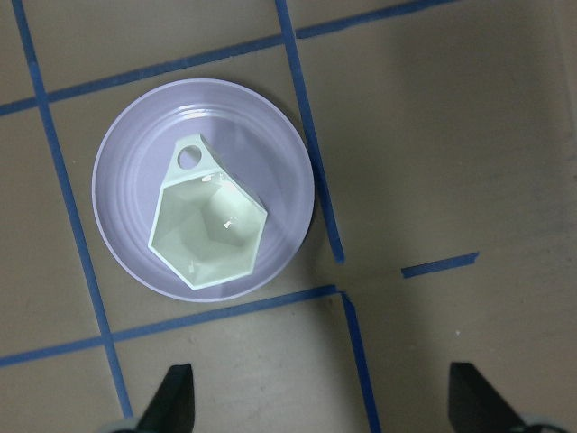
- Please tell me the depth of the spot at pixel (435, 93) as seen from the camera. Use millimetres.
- roughly 382 mm
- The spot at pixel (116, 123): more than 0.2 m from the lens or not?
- yes
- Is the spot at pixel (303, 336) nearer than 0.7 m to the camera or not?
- yes
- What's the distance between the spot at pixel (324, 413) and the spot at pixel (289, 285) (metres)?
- roughly 0.134 m
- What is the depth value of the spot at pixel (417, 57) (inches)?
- roughly 14.9 in
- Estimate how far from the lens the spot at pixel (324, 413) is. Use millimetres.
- roughly 414 mm
